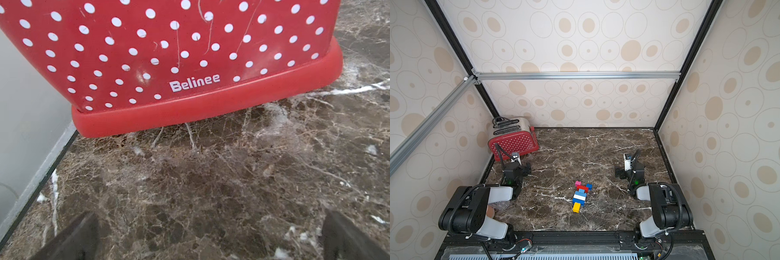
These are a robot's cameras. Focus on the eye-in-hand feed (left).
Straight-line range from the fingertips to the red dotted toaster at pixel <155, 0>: 0.12 m.
